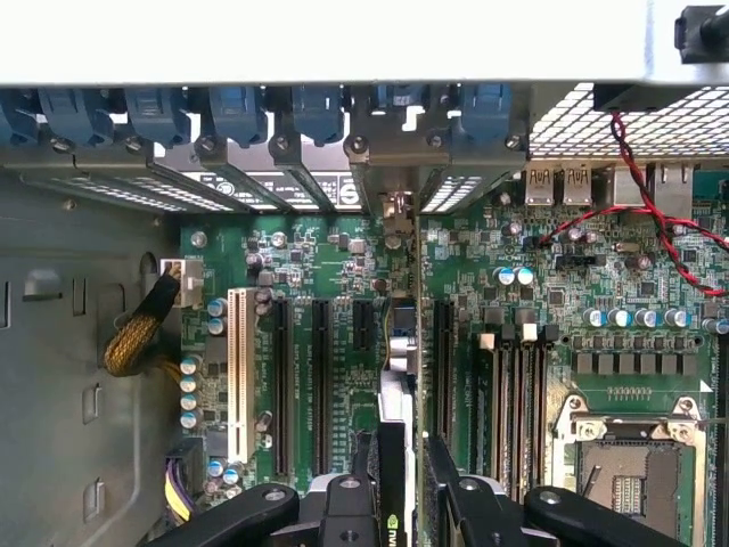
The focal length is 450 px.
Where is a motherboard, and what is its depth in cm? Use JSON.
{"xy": [567, 352], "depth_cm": 22.7}
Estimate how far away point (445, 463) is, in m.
0.120
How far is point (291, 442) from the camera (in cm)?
23.1
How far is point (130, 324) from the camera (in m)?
0.165
